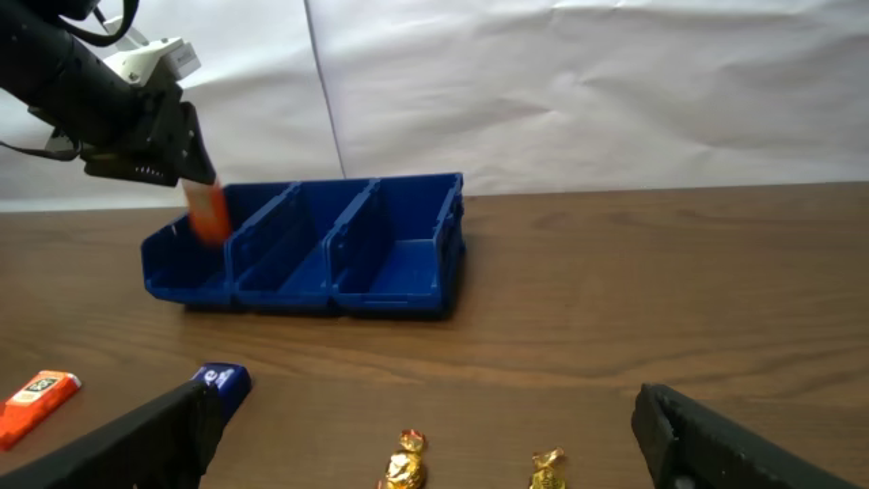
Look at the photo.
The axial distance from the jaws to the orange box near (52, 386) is 18.4 centimeters.
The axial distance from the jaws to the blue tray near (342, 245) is 27.8 centimeters.
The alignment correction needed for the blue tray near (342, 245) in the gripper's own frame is 8.5 centimeters left and 11.2 centimeters down.
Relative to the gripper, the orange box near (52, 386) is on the left.
